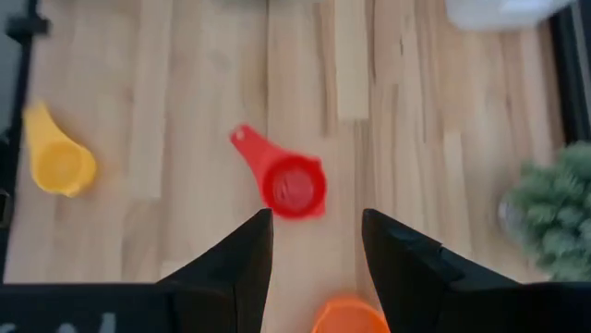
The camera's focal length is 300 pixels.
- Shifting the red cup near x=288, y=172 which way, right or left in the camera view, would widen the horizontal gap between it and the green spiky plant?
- Left
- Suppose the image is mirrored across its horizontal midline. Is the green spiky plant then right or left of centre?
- Right
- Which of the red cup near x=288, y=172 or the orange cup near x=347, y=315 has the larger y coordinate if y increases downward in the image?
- The orange cup
